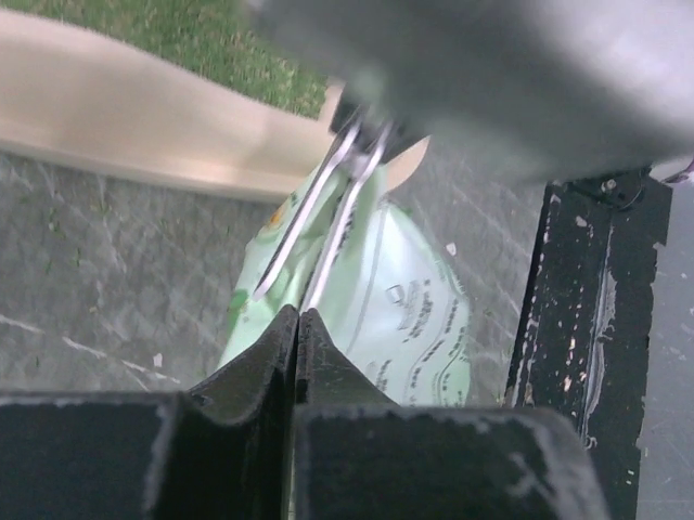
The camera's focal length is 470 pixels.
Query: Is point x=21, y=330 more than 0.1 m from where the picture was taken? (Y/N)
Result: Y
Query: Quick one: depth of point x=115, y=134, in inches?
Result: 9.8 in
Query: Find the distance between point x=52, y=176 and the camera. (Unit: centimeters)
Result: 32.6 cm
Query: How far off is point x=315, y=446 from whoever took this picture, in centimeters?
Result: 3.3 cm
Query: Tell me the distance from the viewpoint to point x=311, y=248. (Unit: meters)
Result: 0.197 m
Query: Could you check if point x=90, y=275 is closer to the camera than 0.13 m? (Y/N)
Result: N
